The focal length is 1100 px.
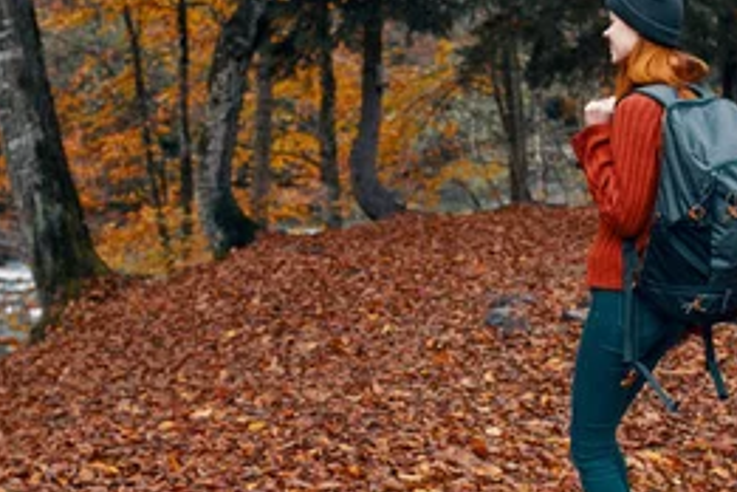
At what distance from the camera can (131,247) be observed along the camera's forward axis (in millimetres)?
21585

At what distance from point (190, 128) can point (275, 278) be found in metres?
11.6

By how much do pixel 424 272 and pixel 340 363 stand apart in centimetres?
284

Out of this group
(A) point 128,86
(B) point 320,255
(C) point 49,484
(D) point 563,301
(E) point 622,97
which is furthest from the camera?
(A) point 128,86

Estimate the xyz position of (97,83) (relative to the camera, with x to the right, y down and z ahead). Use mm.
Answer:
(-5581, -3343, 22727)

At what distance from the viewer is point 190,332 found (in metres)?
10.1

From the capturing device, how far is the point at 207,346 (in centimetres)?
957

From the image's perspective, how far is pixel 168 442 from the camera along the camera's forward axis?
7.22 m

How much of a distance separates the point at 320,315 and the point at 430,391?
7.77ft

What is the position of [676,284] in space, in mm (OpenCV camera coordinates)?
(1027, 127, 3645)

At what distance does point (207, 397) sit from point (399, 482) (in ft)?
7.91

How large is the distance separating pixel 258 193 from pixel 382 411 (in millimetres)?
10715

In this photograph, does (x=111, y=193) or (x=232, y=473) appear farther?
(x=111, y=193)

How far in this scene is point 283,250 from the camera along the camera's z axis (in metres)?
12.9

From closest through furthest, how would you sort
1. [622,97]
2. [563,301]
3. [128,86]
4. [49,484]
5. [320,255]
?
[622,97], [49,484], [563,301], [320,255], [128,86]

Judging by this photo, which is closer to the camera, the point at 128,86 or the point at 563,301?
the point at 563,301

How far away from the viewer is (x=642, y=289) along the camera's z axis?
12.2ft

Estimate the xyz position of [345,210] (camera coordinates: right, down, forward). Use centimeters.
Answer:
(-46, -72, 2247)

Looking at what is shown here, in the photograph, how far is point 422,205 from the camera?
2715cm

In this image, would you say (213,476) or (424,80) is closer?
(213,476)

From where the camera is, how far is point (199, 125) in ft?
70.9

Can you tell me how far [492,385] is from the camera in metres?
7.97

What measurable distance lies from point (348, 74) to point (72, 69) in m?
7.16
